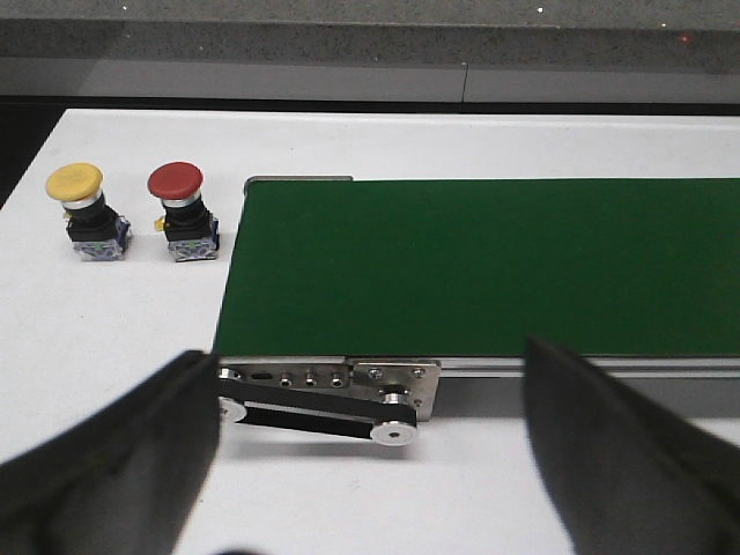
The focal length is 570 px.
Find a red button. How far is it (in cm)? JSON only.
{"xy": [174, 182], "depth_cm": 41.1}
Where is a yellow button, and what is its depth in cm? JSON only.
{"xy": [73, 182], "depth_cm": 41.0}
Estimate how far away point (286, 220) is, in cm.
39.2
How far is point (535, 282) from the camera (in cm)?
35.6
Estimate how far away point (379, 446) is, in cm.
35.7
